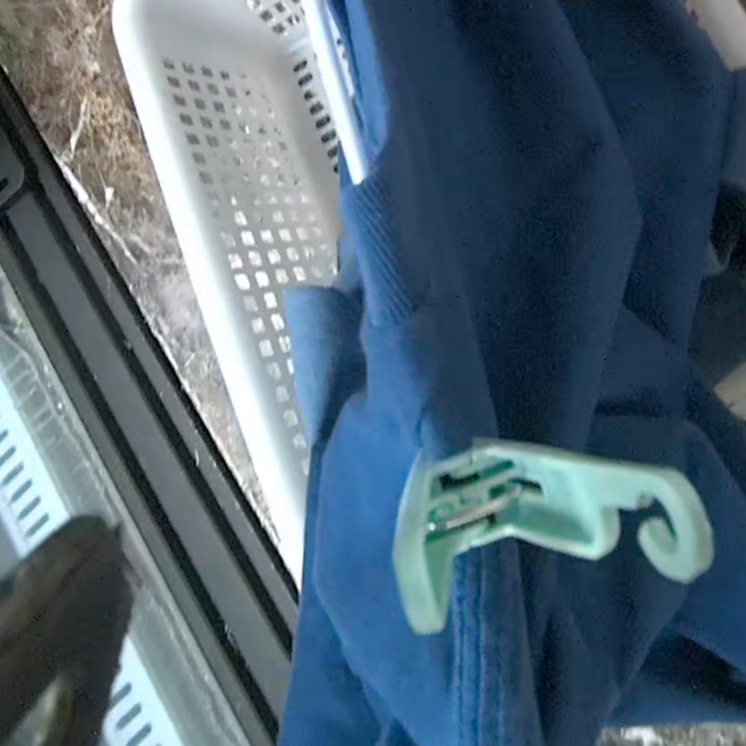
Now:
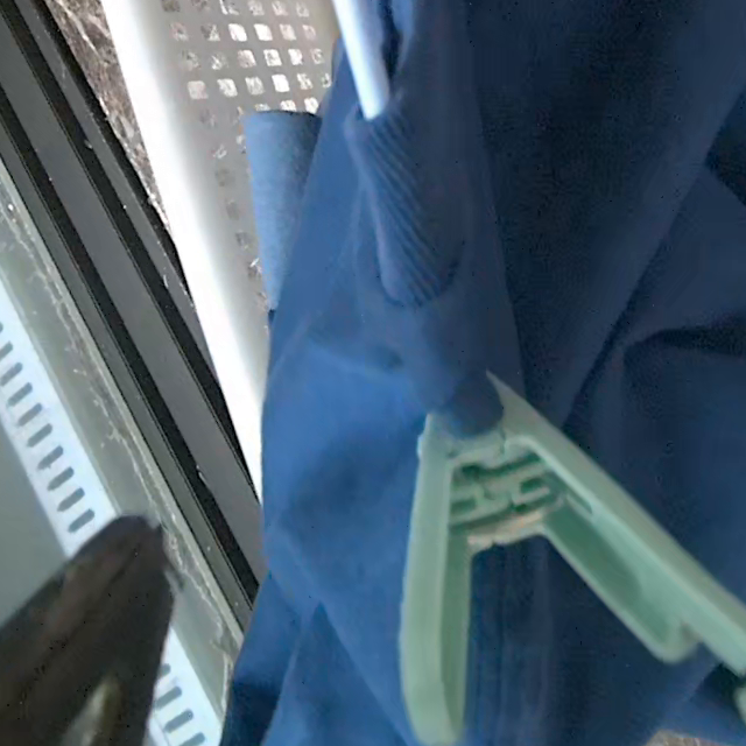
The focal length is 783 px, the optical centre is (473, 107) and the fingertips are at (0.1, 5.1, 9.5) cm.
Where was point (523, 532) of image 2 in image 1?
[494, 535]
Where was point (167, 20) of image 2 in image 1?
[216, 227]
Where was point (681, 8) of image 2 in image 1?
[580, 194]
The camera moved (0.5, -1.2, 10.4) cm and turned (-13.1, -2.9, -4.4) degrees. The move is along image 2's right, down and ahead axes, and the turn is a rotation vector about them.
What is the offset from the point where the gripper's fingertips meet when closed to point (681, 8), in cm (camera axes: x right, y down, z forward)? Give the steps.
Match in image 1: (580, 194)
Lens distortion: small
Without the rotation = (580, 194) rotated by (13.1, 2.9, 4.4) degrees = (621, 24)
Parallax in x = 621 - 681 = -60 px
Pixels from centre = 621 - 473 = 148 px
Depth = (focal length · move right - pixels from centre · move ahead) / parallax = (783 · 0.5 - 148 · 10.4) / (-60) = (391.5 - 1539.2) / (-60) = -1147.7 / (-60) = 19.1 cm
Right of the camera = (x - centre x) · depth / focal length = (681 - 473) · 19.1 / 783 = 5.1 cm
Down from the camera = (y - centre y) · depth / focal length = (8 - 107) · 19.1 / 783 = -2.4 cm
Offset = (right, down, depth) - fingertips = (5.1, -2.4, 19.1) - (0.1, 5.1, 9.5) = (5.0, -7.5, 9.6) cm
Would closing now pinch that exact spot? no
